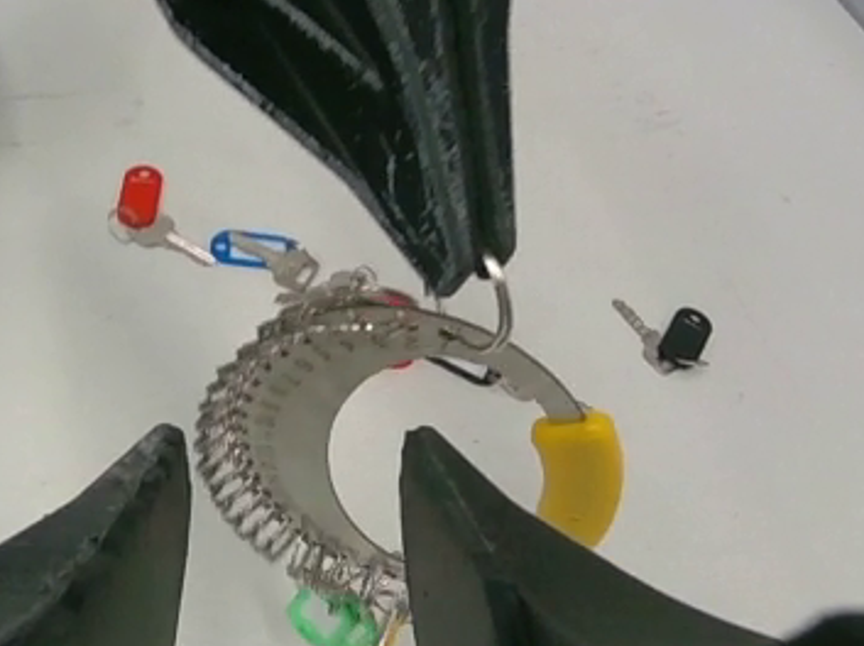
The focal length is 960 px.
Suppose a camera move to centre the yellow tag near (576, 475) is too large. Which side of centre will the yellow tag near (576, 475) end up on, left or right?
Left.
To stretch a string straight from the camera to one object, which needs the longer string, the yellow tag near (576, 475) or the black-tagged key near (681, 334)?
The black-tagged key.
